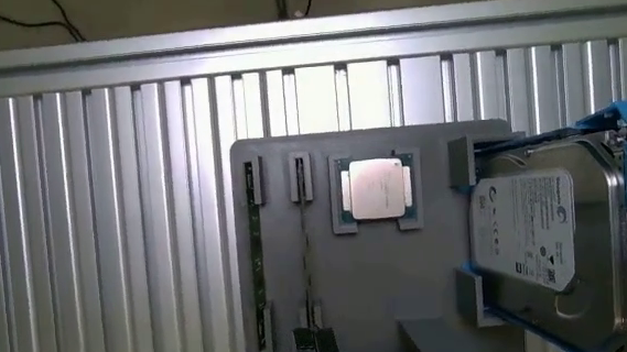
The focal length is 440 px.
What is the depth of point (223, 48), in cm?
33.4
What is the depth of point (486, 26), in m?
0.321
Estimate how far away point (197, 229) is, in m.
0.337
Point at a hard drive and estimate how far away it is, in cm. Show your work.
Location: (548, 199)
Edge pixels: (547, 140), (552, 338)
Size in the image = √((552 - 547)² + (338 - 140)²) = 198 px
Real size ≈ 10.1 cm
Distance from the camera = focal length · real size / size in the image = 440 · 10.1 / 198 = 22.4 cm
